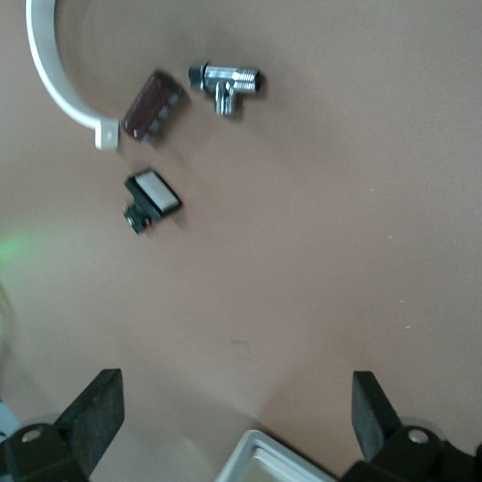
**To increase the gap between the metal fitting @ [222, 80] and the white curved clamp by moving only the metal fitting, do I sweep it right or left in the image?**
right

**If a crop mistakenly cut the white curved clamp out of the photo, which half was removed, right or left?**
left

